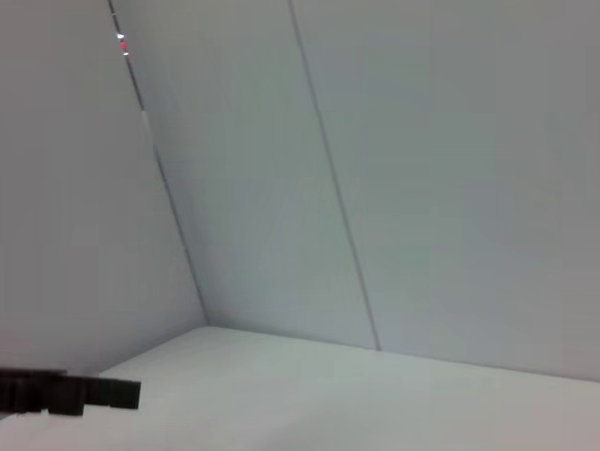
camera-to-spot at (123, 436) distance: 67 cm
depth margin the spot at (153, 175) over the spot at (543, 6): 55 cm
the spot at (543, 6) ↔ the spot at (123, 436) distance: 57 cm
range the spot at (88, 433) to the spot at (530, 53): 59 cm
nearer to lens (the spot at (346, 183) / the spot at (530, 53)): The spot at (530, 53)
